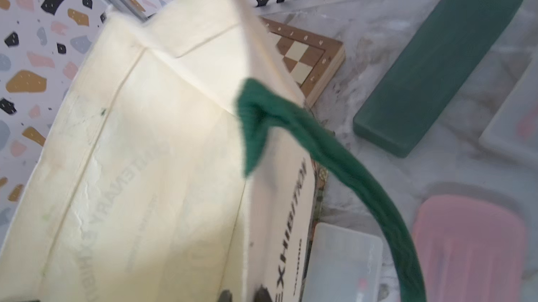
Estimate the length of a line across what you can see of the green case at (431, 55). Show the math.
Physical size ≈ 7.2 cm
Endpoints: (411, 39), (465, 81)
Size in the image = √((465 − 411)² + (81 − 39)²) = 68 px
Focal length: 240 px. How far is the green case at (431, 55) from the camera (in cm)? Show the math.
Distance from the camera = focal length × physical size / size in the image = 240 × 7.2 / 68 = 25.4 cm
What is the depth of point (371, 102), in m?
0.28
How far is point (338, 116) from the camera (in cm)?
32.3
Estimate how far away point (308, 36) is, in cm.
35.3
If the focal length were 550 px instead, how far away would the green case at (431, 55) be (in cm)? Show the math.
Distance from the camera = focal length × physical size / size in the image = 550 × 7.2 / 68 = 58.2 cm
